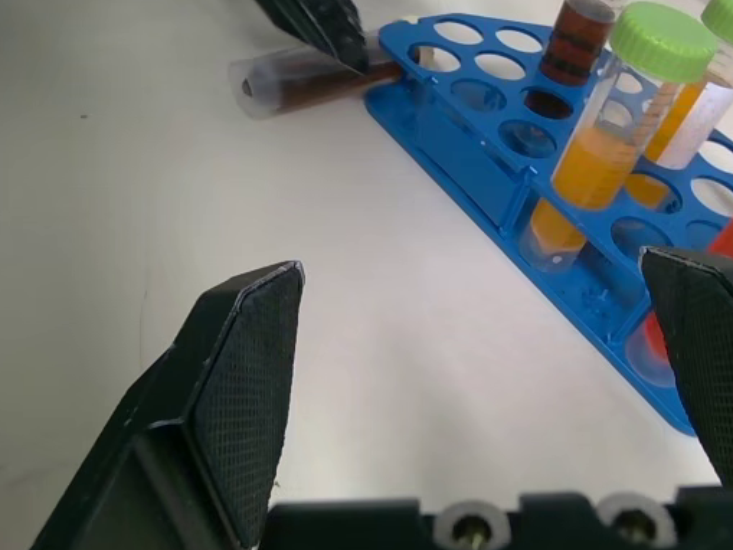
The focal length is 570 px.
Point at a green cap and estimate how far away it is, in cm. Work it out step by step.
Pixel: (657, 39)
Edge pixels: (618, 20), (706, 64)
Size in pixels = sqrt((706 - 618)^2 + (64 - 20)^2) = 98 px
Real size ≈ 3.3 cm
Depth = focal length * real size / size in pixels = 570 * 3.3 / 98 = 19.2 cm
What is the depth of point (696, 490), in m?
0.052
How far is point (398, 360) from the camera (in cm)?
21.7
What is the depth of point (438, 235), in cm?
26.5
